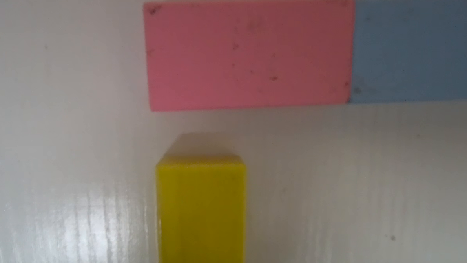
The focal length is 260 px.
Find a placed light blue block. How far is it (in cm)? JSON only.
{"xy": [435, 48], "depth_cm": 8.1}
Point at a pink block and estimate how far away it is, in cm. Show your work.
Pixel: (265, 53)
Opposite edges: (147, 57), (352, 52)
Size in pixels = sqrt((352 - 147)**2 + (57 - 52)**2) = 205 px
True size ~ 6.2 cm
Depth = focal length * true size / size in pixels = 260 * 6.2 / 205 = 7.9 cm
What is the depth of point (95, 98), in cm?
8.9
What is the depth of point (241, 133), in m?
0.10
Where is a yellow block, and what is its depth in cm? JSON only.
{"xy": [200, 184], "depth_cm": 7.9}
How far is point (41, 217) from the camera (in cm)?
9.6
